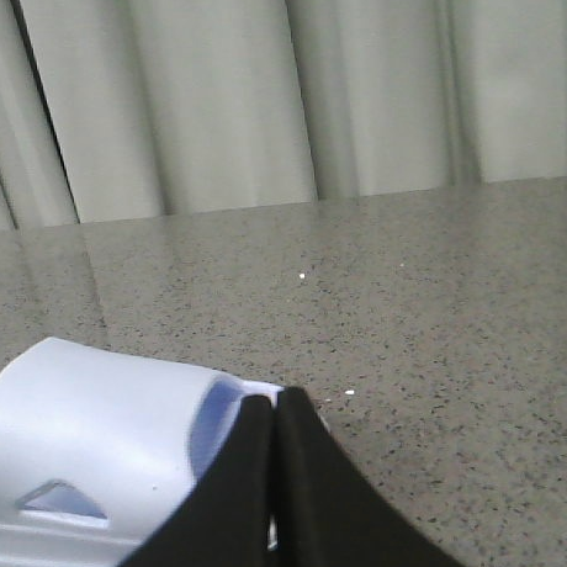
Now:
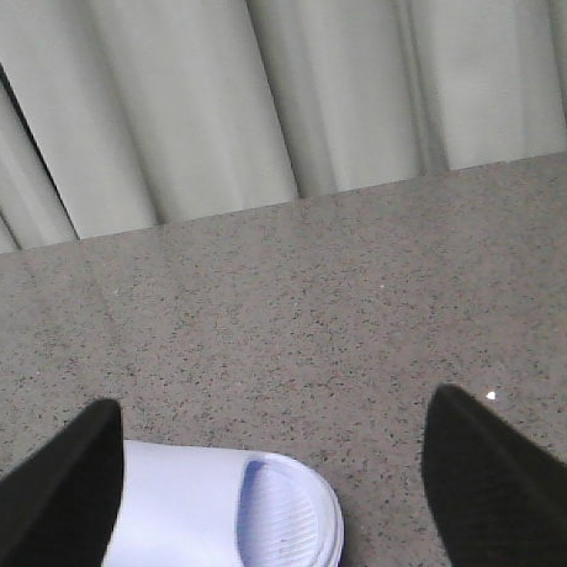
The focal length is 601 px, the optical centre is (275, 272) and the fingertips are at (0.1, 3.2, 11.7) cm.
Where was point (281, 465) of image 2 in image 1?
[260, 389]
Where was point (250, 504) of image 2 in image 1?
[214, 420]
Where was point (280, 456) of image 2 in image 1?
[260, 384]
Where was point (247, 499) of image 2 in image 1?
[210, 413]
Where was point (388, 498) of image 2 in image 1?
[394, 448]
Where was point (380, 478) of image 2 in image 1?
[385, 429]
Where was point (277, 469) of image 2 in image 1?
[255, 392]
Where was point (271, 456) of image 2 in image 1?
[250, 383]
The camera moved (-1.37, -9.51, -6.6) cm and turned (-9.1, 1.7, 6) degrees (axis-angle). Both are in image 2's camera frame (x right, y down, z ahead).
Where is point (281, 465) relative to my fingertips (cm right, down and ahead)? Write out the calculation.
Same point in image 1: (260, 389)
Lens distortion: small
With the camera's turn undone = (260, 389) rotated by (9.1, -1.7, -6) degrees = (250, 294)
Parallax in y = 294 - 465 = -171 px
Pixels from centre = 294 - 272 = 22 px
Depth = (focal length * move down - pixels from centre * move ahead) / parallax = (601 * (-9.51) - 22 * (-6.6)) / (-171) = (-5715.51 - (-145.2)) / (-171) = -5570.31 / (-171) = 32.6 cm
Right of the camera = (x - centre x) * depth / focal length = (281 - 275) * 32.6 / 601 = 0.3 cm
Down from the camera = (y - centre y) * depth / focal length = (465 - 272) * 32.6 / 601 = 10.5 cm
Offset = (right, down, depth) - fingertips = (0.3, 10.5, 32.6) - (0.1, 3.2, 11.7) = (0.2, 7.3, 20.9) cm
Between the fingers? no
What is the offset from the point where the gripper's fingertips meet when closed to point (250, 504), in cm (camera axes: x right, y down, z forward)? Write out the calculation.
Same point in image 1: (214, 420)
Lens distortion: small
With the camera's turn undone = (214, 420) rotated by (9.1, -1.7, -6) degrees = (208, 329)
Parallax in y = 329 - 504 = -175 px
Pixels from centre = 329 - 272 = 57 px
Depth = (focal length * move down - pixels from centre * move ahead) / parallax = (601 * (-9.51) - 57 * (-6.6)) / (-175) = (-5715.51 - (-376.2)) / (-175) = -5339.31 / (-175) = 30.5 cm
Right of the camera = (x - centre x) * depth / focal length = (250 - 275) * 30.5 / 601 = -1.3 cm
Down from the camera = (y - centre y) * depth / focal length = (504 - 272) * 30.5 / 601 = 11.8 cm
Offset = (right, down, depth) - fingertips = (-1.3, 11.8, 30.5) - (0.1, 3.2, 11.7) = (-1.4, 8.6, 18.8) cm
Between the fingers? no
